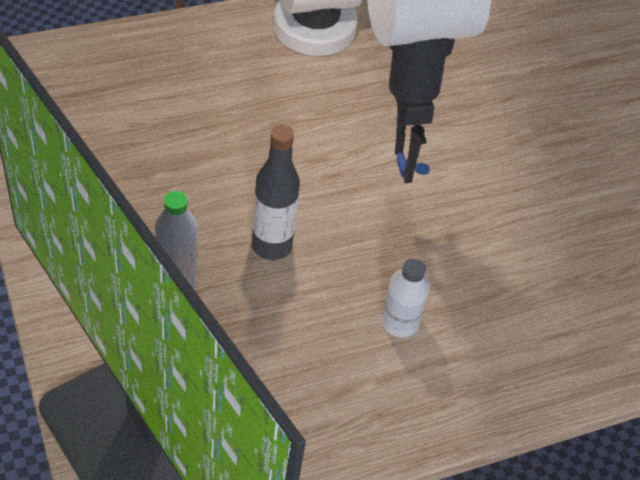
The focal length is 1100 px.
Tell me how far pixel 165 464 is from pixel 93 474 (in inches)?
3.42

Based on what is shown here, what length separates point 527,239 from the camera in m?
1.63

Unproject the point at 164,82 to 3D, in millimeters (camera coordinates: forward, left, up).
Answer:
(1769, 251, 254)

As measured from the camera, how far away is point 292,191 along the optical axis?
146.2 centimetres

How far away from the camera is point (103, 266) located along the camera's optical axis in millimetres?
1136

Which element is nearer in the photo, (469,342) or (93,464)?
(93,464)

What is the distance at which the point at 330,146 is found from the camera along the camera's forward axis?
5.627 ft

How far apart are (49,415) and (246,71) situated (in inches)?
27.29

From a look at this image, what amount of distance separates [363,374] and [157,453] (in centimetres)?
29.3

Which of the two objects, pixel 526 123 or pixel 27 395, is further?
pixel 27 395

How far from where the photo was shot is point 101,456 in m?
1.34

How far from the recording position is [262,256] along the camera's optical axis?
1.56 metres

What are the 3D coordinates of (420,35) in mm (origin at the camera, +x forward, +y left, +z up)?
(1290, -118, 241)

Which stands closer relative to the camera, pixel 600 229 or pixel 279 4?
pixel 600 229

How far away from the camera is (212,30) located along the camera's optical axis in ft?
6.09

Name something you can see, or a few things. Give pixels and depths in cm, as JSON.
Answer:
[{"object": "monitor", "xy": [130, 320], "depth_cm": 113.4}]

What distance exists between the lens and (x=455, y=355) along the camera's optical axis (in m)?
1.49

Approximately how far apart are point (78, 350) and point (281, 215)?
32.4 cm
